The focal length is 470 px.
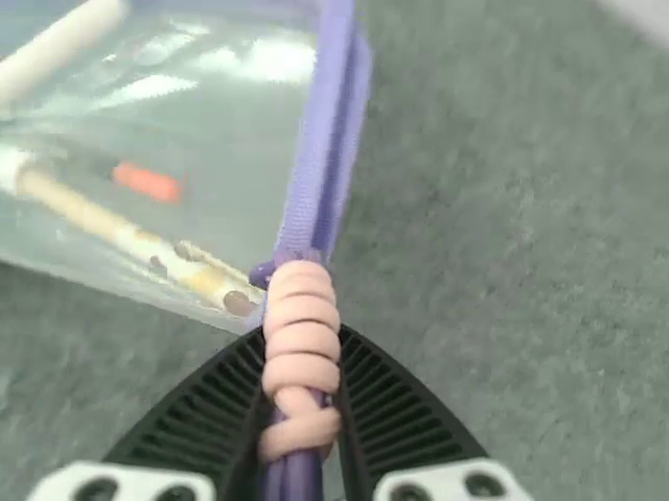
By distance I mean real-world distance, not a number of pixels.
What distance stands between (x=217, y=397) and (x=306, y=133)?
8.1cm

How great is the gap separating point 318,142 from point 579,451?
337 millimetres

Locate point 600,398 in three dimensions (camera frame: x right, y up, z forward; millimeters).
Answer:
(196, -113, 363)

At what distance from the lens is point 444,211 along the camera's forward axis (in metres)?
0.319

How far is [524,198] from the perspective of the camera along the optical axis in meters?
0.343

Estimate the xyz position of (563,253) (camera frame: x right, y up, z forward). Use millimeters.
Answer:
(164, -2, 355)

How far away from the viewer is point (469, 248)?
32.5cm

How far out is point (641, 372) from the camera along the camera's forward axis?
37.9 centimetres

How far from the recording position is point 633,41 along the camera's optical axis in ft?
1.280

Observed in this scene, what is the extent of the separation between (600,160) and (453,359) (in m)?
0.199

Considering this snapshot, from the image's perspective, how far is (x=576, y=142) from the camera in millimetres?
363

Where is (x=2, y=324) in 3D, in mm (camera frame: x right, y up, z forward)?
(-167, -36, 229)

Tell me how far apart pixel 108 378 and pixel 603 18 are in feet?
1.434

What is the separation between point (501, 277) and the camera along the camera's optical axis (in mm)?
334

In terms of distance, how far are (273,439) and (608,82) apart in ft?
1.315

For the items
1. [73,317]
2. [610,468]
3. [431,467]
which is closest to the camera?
[431,467]

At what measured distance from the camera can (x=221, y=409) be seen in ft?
0.308

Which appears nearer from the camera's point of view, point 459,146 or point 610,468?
point 459,146

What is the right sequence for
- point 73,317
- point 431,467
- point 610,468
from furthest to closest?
point 610,468, point 73,317, point 431,467

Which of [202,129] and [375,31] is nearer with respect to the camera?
[202,129]

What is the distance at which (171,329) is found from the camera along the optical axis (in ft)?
0.841

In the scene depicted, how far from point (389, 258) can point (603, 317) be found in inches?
7.44
